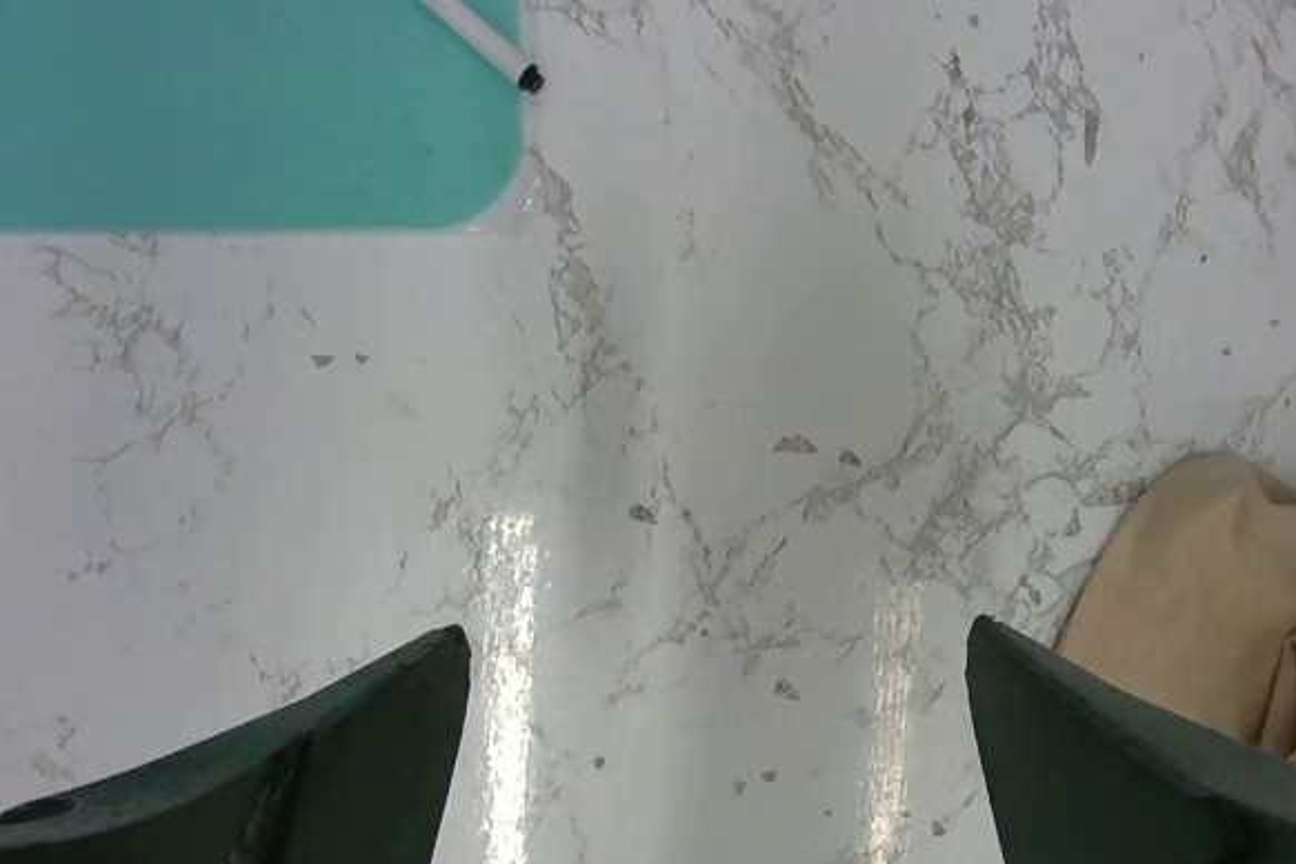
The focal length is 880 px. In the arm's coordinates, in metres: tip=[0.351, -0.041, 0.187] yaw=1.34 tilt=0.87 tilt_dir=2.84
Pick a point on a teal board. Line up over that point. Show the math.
Teal board: pixel (150, 112)
Where the gripper would land: (678, 580)
Offset right in the image ≈ -0.181 m
Offset up in the image ≈ 0.163 m
Image right, in the arm's axes = (cos(yaw), sin(yaw)) = (cos(1.34), sin(1.34)) = (0.229, 0.973)
Image up, in the arm's axes = (-sin(yaw), cos(yaw)) = (-0.973, 0.229)
Move = offset right * image right + offset up * image up = -0.181 * (0.229, 0.973) + 0.163 * (-0.973, 0.229) = (-0.200, -0.139) m
Goal = tip + move = (0.351, -0.041) + (-0.200, -0.139) = (0.151, -0.180) m
Length of the move = sqrt((-0.200)^2 + (-0.139)^2) = 0.244 m
Lined up before the move (within 0.02 m)? 0.244 >= 0.02, so no
